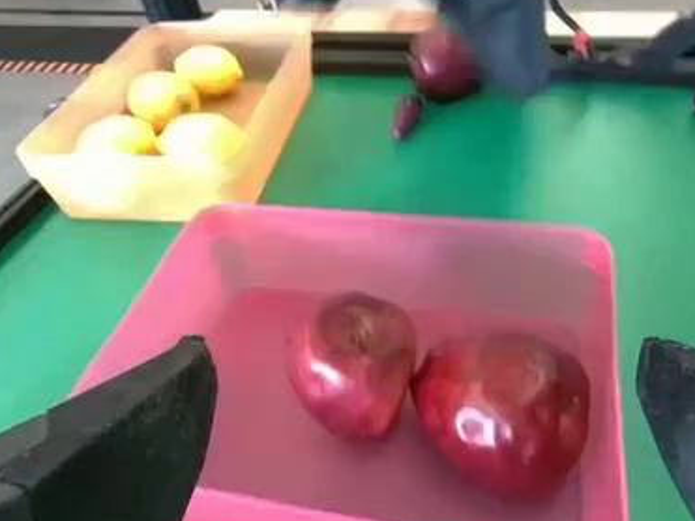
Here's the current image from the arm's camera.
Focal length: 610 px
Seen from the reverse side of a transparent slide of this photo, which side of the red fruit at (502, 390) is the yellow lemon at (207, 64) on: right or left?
Right.

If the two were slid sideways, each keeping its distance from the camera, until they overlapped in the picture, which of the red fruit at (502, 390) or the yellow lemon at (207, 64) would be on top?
The red fruit.

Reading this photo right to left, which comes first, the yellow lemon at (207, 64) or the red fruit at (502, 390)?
The red fruit.

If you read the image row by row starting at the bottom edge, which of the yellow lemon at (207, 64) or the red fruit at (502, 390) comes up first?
The red fruit.

